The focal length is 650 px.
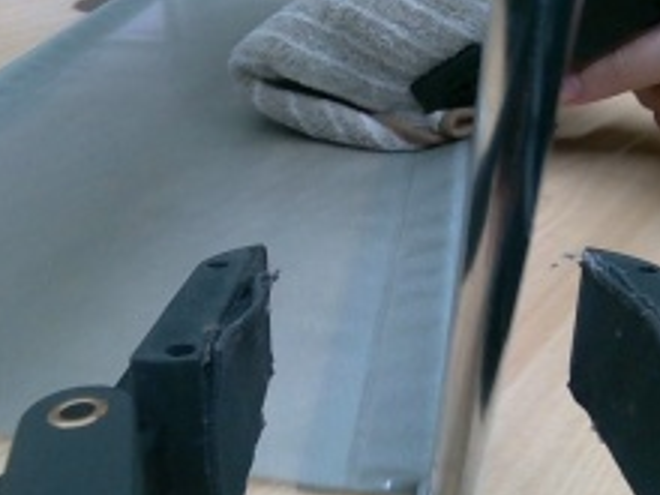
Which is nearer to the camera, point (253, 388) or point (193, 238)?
point (253, 388)

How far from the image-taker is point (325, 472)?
0.180m

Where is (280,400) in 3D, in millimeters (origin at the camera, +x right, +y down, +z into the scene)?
(-15, 47, 201)

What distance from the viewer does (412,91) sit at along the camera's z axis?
0.314m

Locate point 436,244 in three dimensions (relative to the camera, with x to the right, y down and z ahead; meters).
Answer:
(0.044, -0.001, 0.266)

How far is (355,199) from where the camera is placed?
292 millimetres

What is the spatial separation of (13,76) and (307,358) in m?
0.282

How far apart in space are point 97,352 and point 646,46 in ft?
0.795

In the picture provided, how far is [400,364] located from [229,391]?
0.462 feet

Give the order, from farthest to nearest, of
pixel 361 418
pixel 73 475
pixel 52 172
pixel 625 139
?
pixel 625 139 > pixel 52 172 > pixel 361 418 > pixel 73 475

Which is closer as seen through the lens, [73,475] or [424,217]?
[73,475]

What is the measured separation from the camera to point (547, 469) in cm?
18.1

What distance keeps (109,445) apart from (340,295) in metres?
0.178

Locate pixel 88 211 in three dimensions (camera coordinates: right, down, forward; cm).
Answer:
(-10.2, -1.5, 28.2)

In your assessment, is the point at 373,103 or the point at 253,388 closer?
the point at 253,388

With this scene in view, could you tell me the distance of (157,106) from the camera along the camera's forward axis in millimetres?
365

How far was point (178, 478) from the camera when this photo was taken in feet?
0.245

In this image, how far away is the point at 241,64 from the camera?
0.329m

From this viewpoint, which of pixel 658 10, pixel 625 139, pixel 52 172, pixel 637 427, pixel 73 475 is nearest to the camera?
pixel 73 475

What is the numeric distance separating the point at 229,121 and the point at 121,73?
94 millimetres

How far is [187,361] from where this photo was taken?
0.071 meters

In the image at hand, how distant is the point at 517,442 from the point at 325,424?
0.057 metres

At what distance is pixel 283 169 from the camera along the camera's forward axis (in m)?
0.312
